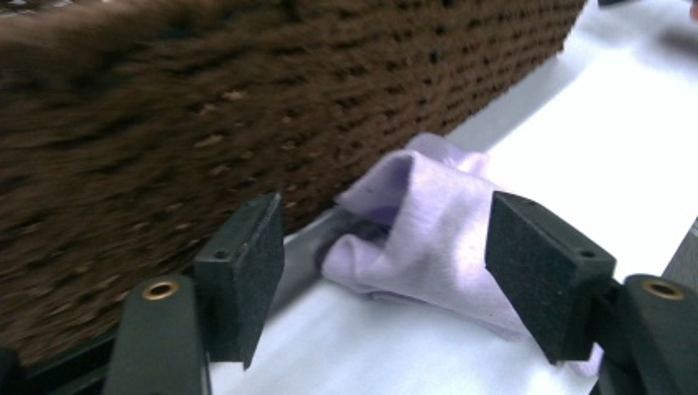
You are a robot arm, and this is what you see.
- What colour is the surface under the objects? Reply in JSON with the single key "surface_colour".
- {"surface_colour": "white"}
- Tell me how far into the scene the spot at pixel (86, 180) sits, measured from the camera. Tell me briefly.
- I'd say 3.3 inches.
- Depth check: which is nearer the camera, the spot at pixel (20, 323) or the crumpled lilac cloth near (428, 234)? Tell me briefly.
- The spot at pixel (20, 323) is closer to the camera.
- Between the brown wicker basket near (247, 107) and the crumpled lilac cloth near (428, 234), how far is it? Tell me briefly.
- It's about 3.4 inches.
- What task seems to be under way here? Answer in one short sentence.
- The gripper seems to be picking up or putting down a piece of cloth.
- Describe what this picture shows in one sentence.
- A dark two-fingered gripper is over a crumpled lilac cloth that lies on a white surface beside a brown woven basket.
